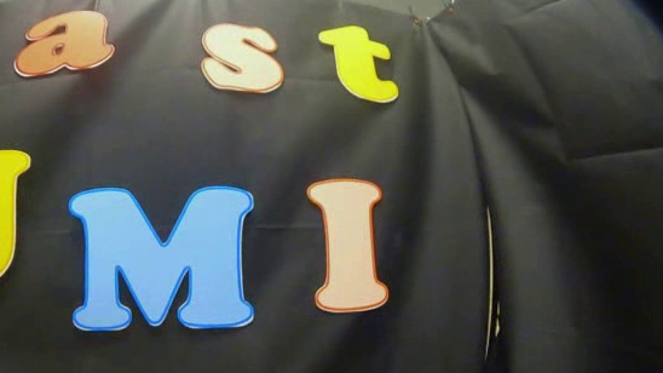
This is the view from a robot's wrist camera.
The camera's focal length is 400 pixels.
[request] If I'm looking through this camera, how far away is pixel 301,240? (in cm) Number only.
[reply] 77.9
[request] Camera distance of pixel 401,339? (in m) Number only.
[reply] 0.793
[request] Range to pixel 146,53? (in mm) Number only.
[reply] 793
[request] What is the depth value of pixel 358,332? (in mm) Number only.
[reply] 763
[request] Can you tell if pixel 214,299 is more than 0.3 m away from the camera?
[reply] Yep
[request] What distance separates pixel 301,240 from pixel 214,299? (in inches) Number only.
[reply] 8.8
